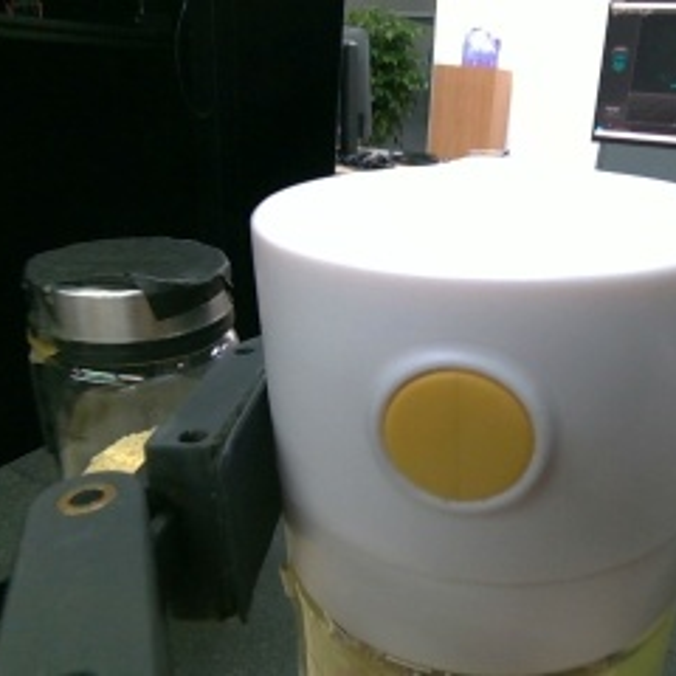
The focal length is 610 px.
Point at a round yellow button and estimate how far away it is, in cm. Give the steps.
Position in the image: (457, 432)
Edges: (384, 435), (533, 435)
Apparent size = 533 - 384 = 149 px
Physical size ≈ 1.5 cm
Distance from the camera = focal length · physical size / apparent size = 610 · 1.5 / 149 = 6.1 cm
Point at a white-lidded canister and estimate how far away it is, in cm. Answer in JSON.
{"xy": [502, 294], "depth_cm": 5.5}
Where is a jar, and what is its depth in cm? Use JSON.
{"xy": [128, 297], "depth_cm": 15.6}
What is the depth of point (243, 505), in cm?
7.5
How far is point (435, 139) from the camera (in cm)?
451.4
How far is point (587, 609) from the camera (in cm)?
7.0
